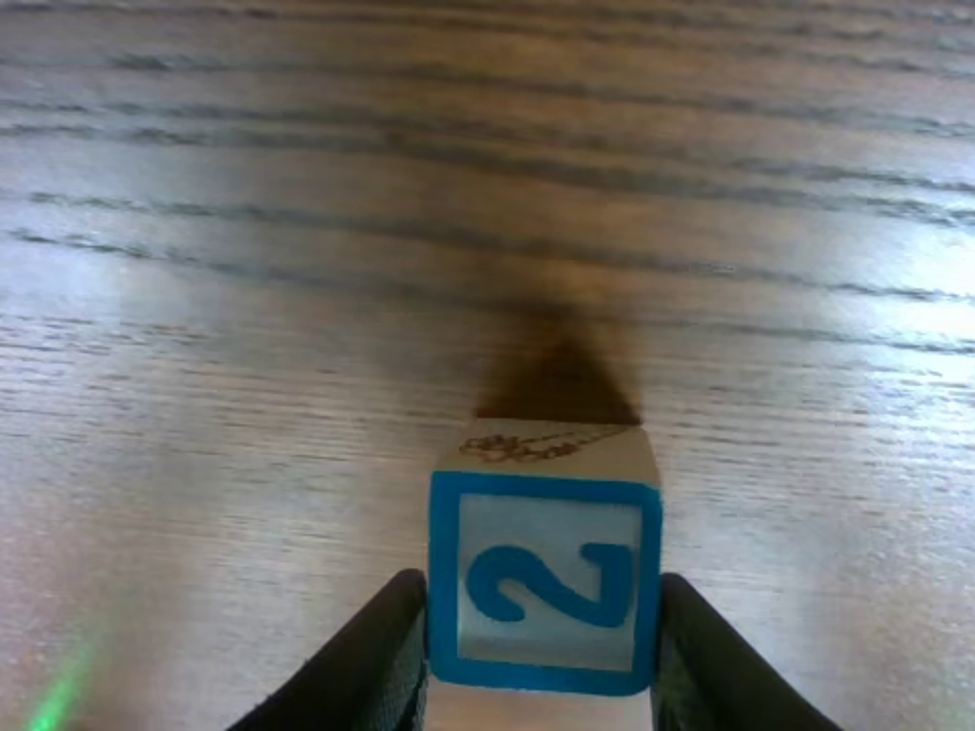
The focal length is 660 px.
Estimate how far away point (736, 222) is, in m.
0.084
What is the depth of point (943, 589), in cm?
13.9
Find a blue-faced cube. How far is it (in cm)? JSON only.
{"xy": [545, 486], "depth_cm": 8.2}
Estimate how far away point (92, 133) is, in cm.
8.3
